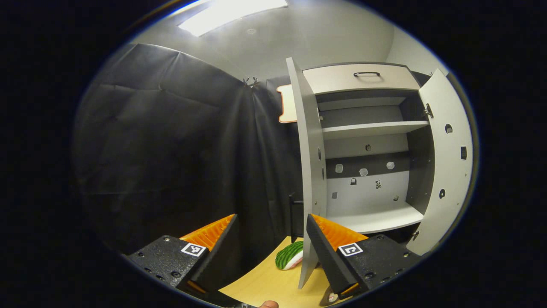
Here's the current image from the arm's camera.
Query: The surface at column 249, row 84: more than 1800 millimeters from the lens or not? Reply YES or NO.
Result: NO.
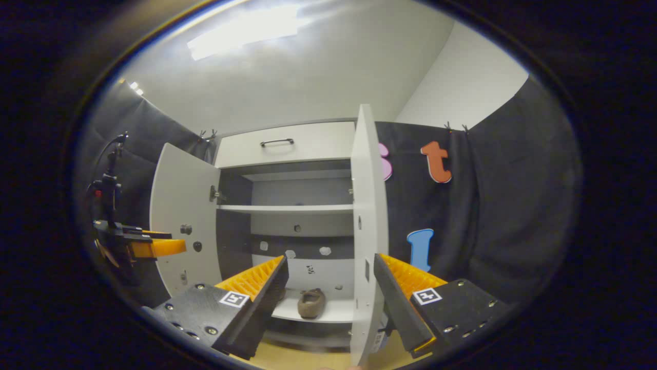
Query: The surface at column 447, row 275: more than 300 millimeters from the lens or not? Reply YES or NO.
Result: YES.
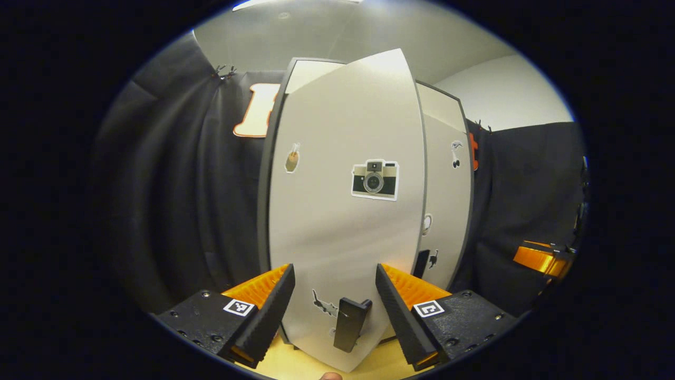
Query: The surface at column 278, row 191: more than 400 millimeters from the lens or not? Reply YES or NO.
Result: NO.
